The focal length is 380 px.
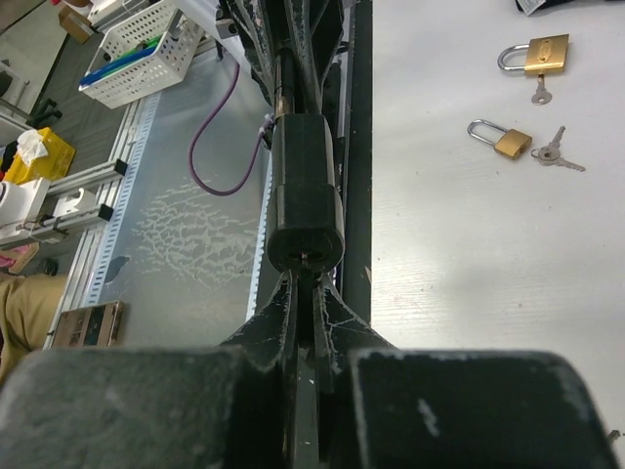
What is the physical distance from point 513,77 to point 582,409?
52.4 cm

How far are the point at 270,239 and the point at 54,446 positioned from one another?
9.6 centimetres

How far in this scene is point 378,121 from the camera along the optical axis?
53.6 cm

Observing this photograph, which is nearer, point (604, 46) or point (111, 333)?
point (604, 46)

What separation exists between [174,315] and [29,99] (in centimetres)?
454.1

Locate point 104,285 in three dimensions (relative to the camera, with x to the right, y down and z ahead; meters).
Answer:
(-0.377, 0.091, 0.685)

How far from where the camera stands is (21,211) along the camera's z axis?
0.858m

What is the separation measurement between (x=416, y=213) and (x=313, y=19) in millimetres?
305

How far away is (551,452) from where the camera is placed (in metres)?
0.030

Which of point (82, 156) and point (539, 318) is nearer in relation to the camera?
point (539, 318)

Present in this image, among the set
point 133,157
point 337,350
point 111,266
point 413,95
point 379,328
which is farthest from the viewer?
point 133,157

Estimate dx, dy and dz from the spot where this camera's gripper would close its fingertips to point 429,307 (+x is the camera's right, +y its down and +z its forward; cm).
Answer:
(12.5, 5.9, 25.3)

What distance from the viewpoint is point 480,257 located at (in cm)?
39.6

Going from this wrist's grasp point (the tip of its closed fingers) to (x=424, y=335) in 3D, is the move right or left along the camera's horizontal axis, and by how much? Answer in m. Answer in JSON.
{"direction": "right", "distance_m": 0.118}

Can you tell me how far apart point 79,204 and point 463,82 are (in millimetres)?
770

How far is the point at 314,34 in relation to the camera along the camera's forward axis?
203mm

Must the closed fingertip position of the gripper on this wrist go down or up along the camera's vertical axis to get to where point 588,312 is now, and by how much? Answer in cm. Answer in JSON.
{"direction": "down", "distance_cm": 5.1}

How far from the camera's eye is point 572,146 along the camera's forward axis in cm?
39.6

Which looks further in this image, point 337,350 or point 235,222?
point 235,222

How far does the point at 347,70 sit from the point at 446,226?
32.0 cm

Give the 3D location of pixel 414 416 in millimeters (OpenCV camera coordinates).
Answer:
(8, 15, 31)

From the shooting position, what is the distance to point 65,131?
3.176 meters

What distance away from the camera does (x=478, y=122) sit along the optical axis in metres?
0.457

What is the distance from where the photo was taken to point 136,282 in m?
0.643

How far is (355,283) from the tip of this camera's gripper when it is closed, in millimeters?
317

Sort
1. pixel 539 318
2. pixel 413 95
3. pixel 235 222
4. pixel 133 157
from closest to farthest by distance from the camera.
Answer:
1. pixel 539 318
2. pixel 413 95
3. pixel 235 222
4. pixel 133 157

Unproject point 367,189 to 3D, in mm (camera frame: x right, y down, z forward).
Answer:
(73, -61, 501)
